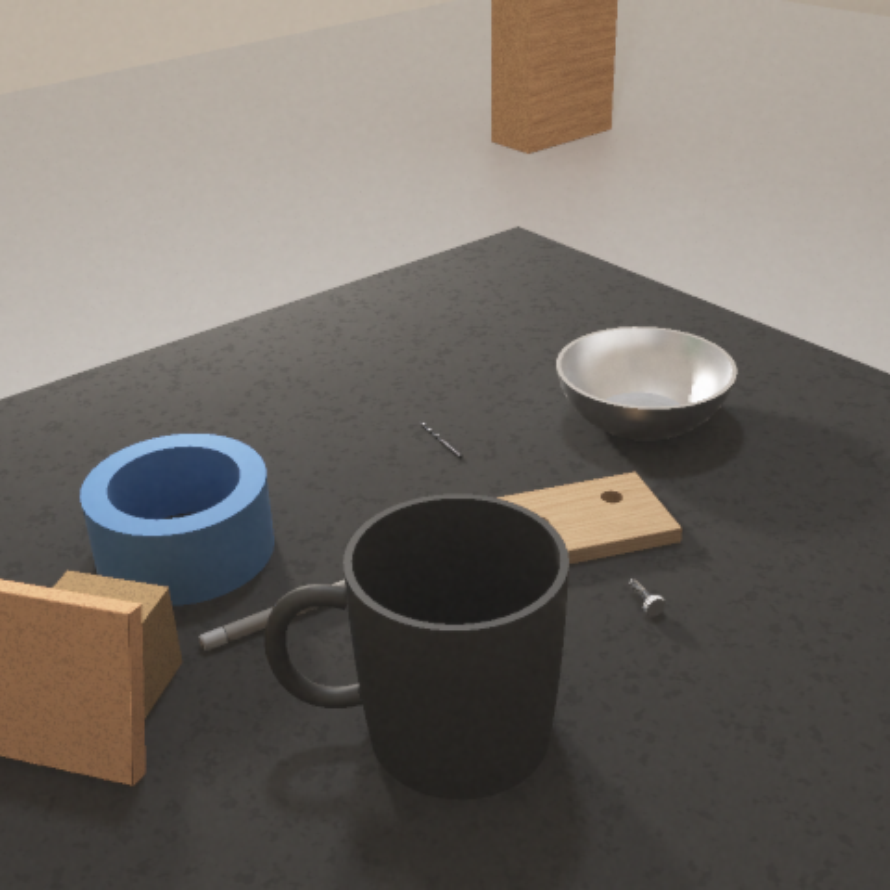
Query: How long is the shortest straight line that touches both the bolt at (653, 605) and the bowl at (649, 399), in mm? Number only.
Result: 131
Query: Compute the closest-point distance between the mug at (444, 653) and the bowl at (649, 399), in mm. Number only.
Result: 207
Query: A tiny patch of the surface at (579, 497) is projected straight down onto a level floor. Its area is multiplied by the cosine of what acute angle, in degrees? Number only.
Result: 0
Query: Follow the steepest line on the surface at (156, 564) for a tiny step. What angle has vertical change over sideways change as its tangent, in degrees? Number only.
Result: 90
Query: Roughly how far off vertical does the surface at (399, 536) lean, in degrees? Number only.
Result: 1
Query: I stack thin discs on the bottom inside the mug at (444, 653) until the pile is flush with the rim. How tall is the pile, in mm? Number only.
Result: 100
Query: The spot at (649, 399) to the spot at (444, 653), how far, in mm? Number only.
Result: 390
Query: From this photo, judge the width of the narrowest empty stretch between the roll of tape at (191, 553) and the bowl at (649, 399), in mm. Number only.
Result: 207
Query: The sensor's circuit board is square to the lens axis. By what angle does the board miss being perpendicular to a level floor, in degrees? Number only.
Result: 32
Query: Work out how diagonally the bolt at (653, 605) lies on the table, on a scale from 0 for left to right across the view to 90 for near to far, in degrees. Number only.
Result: 67
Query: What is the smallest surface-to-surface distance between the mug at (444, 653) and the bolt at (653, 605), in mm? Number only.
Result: 83
